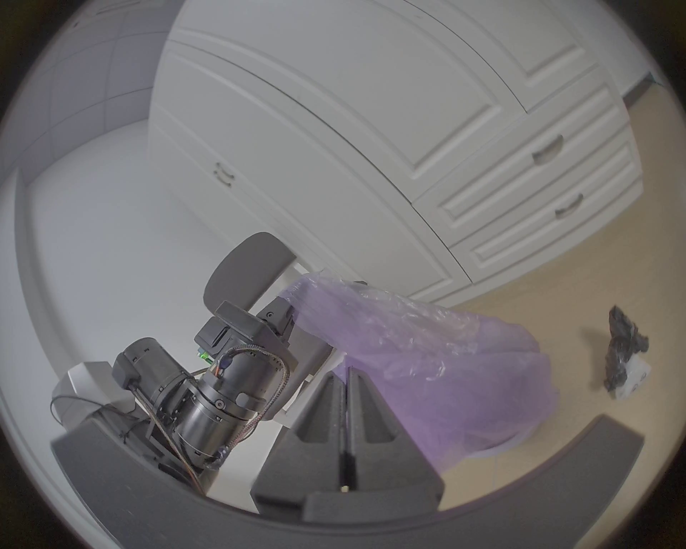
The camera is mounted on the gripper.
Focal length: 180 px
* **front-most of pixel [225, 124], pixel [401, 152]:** Pixel [401, 152].
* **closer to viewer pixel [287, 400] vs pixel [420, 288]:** Pixel [287, 400].
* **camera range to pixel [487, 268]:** 20.5 in.
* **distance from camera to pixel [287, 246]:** 30.3 in.
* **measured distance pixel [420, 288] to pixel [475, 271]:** 8.2 in.
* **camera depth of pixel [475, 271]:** 21.3 in.
